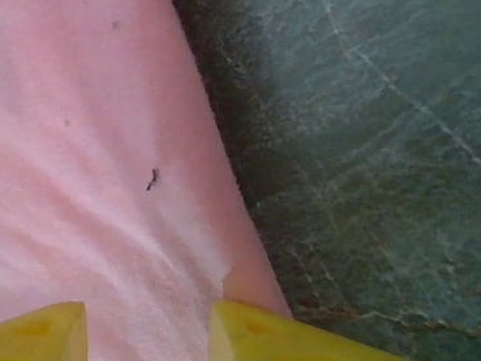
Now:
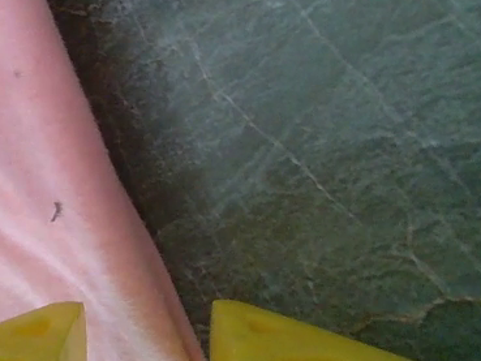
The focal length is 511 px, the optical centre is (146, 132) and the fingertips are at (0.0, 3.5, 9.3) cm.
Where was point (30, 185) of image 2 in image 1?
[121, 149]
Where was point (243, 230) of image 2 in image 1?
[367, 205]
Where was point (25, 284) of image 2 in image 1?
[96, 255]
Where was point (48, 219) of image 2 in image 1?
[142, 187]
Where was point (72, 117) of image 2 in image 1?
[177, 74]
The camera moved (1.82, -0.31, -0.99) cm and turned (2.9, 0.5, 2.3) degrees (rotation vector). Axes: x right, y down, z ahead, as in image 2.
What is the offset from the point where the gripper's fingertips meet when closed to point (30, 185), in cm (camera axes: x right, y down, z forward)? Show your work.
Match in image 1: (121, 149)
Lens distortion: small
Corrected for the turn = (121, 149) rotated by (-2.9, -0.5, -2.3) degrees = (118, 176)
Shift in x = 118 - 30 = 88 px
Pixels from centre = 118 - 146 = -28 px
Depth = (focal length * move right - pixels from centre * move ahead) / shift = (511 * 1.82 - (-28) * (-0.99)) / 88 = (930.02 - 27.72) / 88 = 902.3 / 88 = 10.3 cm
Right of the camera = (x - centre x) * depth / focal length = (30 - 146) * 10.3 / 511 = -2.3 cm
Down from the camera = (y - centre y) * depth / focal length = (185 - 132) * 10.3 / 511 = 1.1 cm
Offset = (right, down, depth) - fingertips = (-2.3, 1.1, 10.3) - (0.0, 3.5, 9.3) = (-2.3, -2.4, 1.0) cm
If I closed now, would that point be between the fingertips? no
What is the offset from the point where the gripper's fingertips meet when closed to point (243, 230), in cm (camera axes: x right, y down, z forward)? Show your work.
Match in image 1: (367, 205)
Lens distortion: small
Corrected for the turn = (367, 205) rotated by (-2.9, -0.5, -2.3) degrees = (367, 222)
Shift in x = 367 - 243 = 124 px
Pixels from centre = 367 - 146 = 221 px
Depth = (focal length * move right - pixels from centre * move ahead) / shift = (511 * 1.82 - 221 * (-0.99)) / 124 = (930.02 - (-218.79)) / 124 = 1148.81 / 124 = 9.3 cm
Right of the camera = (x - centre x) * depth / focal length = (243 - 146) * 9.3 / 511 = 1.8 cm
Down from the camera = (y - centre y) * depth / focal length = (230 - 132) * 9.3 / 511 = 1.8 cm
Offset = (right, down, depth) - fingertips = (1.8, 1.8, 9.3) - (0.0, 3.5, 9.3) = (1.8, -1.7, 0.0) cm
If I closed now, would that point be between the fingertips? maybe
